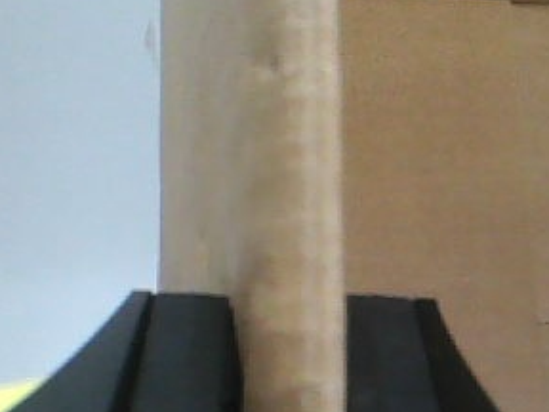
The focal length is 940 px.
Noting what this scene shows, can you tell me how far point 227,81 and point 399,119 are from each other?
25.4 centimetres

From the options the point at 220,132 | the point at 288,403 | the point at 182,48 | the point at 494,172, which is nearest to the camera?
the point at 288,403

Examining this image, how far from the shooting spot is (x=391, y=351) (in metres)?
0.099

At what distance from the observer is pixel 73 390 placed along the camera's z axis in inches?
3.49

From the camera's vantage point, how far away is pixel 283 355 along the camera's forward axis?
0.091m

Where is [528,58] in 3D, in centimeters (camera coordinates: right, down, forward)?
(10.2, -5.9, 37.6)

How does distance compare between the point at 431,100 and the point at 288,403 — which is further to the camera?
the point at 431,100

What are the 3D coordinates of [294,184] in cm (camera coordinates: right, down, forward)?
(0.2, -0.2, 9.3)

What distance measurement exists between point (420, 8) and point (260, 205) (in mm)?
288

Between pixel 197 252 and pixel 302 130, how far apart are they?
0.160 ft

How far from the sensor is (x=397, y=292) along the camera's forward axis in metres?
0.344

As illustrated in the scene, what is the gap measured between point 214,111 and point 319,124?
3.2 cm

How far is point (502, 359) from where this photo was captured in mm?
349

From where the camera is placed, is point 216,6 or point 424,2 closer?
point 216,6

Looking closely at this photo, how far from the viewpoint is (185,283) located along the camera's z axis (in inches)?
6.14

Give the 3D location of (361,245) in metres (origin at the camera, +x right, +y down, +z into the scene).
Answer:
(0.032, 0.014, 0.346)

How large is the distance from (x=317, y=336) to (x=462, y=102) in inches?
11.32

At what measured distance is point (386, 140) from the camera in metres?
0.357

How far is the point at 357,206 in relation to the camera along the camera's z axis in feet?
1.152

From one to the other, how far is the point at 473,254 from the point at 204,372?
274 mm

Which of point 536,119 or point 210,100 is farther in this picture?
point 536,119

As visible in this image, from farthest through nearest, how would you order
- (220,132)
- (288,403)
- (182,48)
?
1. (182,48)
2. (220,132)
3. (288,403)

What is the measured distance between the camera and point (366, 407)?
9.0cm
